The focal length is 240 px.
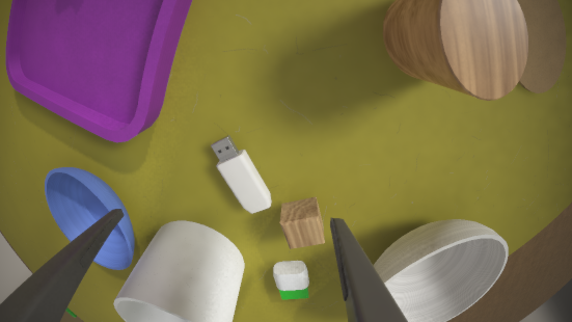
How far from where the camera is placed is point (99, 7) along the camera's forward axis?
101mm

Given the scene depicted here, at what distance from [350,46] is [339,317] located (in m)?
0.26

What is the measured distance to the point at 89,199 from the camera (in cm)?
16.7

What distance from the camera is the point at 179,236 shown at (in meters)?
0.15

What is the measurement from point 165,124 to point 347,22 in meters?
0.12

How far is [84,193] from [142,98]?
0.13m

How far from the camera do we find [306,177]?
149mm

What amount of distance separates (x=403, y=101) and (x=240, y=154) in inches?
3.88

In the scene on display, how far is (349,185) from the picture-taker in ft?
0.49

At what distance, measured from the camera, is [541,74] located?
0.10 metres

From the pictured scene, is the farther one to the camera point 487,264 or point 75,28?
point 487,264

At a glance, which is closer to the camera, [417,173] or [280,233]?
[417,173]

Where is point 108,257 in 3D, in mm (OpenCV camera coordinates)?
(-164, 90, 170)

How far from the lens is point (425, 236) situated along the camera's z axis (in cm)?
12.6

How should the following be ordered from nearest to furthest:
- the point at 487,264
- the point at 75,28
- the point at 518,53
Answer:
the point at 518,53 < the point at 75,28 < the point at 487,264

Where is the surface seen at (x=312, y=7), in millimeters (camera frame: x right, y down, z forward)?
(14, -78, 107)

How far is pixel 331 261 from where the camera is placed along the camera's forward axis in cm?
18.1

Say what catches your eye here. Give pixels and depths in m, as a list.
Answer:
- coaster [536,61]: 0.097 m
- cube [302,223]: 0.137 m
- cylinder [460,34]: 0.058 m
- plug [241,176]: 0.139 m
- bowl [86,210]: 0.173 m
- mug [184,286]: 0.122 m
